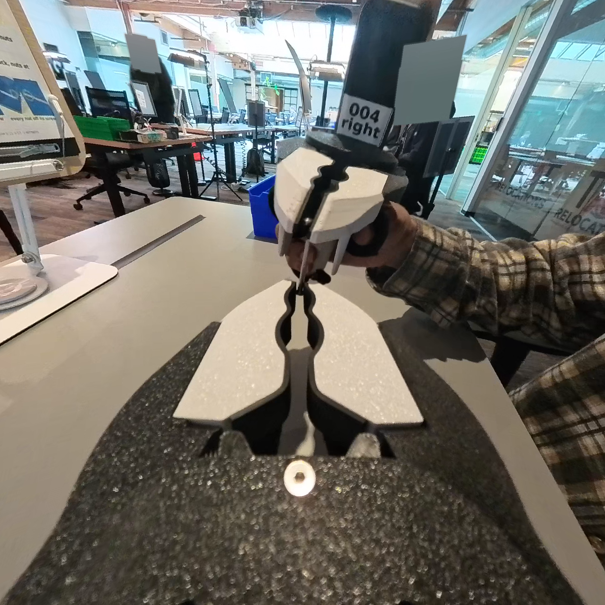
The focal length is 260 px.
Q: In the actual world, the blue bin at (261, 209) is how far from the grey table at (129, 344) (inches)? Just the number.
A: 15.0
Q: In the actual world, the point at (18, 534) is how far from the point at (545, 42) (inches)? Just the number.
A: 186.4
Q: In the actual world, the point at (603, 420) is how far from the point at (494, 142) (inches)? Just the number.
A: 172.2
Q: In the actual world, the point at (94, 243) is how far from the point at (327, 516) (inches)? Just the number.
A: 25.2
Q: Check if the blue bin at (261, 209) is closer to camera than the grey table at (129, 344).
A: no
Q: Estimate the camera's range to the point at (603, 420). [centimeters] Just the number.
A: 25.8
